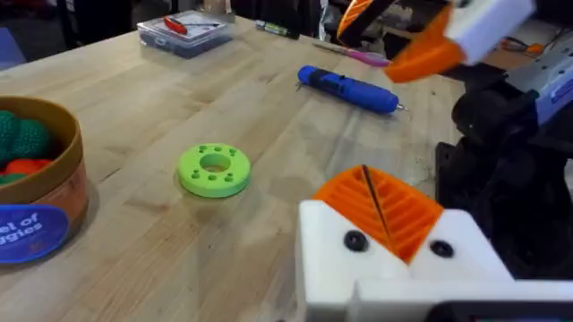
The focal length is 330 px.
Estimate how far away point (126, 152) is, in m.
0.420
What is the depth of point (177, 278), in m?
0.297
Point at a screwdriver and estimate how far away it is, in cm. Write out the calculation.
Pixel: (347, 88)
Endpoints: (346, 101), (353, 79)
Span in the image = sqrt((353 - 346)**2 + (101 - 79)**2) = 23 px
Physical span ~ 4.3 cm
Distance from the camera = focal length * physical span / span in the image = 330 * 4.3 / 23 = 61.7 cm
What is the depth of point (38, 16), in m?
2.794
